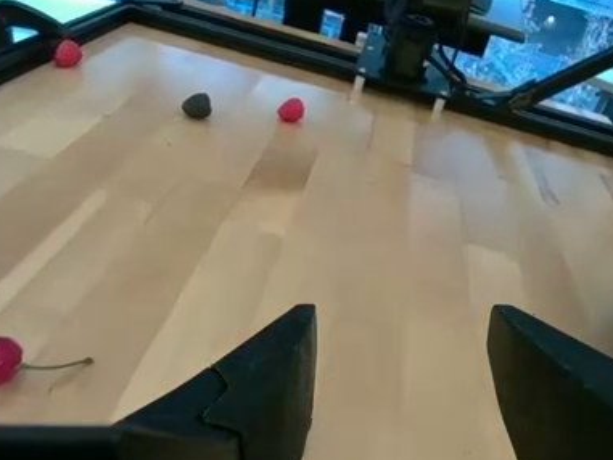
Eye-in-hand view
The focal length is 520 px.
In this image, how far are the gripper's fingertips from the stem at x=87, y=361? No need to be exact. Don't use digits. two hundred eleven millimetres
